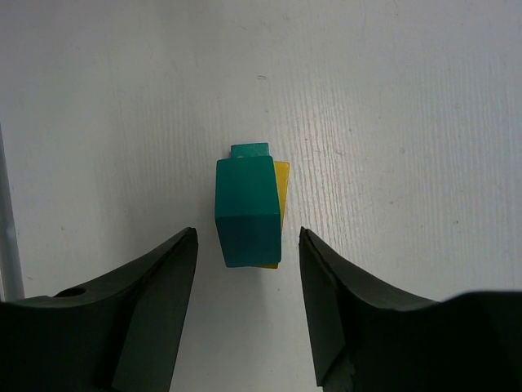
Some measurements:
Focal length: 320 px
<question>Where along the depth axis is the separate teal block at (247, 212), counting from the camera in cm?</question>
<answer>Somewhere near 12.3 cm.</answer>
